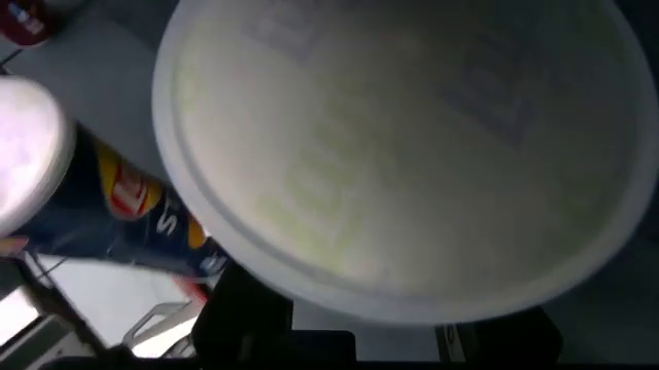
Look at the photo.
the point at (619, 339) range from camera: 0.27 m
the point at (101, 186) vs the point at (207, 268) closest: the point at (101, 186)
the point at (144, 225) camera distance: 0.18 m
sensor-to-point at (652, 348) distance: 0.27 m
the point at (138, 239) depth: 0.18 m
measured depth of the point at (110, 71): 0.40 m
est. distance the point at (138, 239) to the point at (110, 71): 0.33 m
distance between the point at (652, 348) and the point at (101, 186): 0.40 m
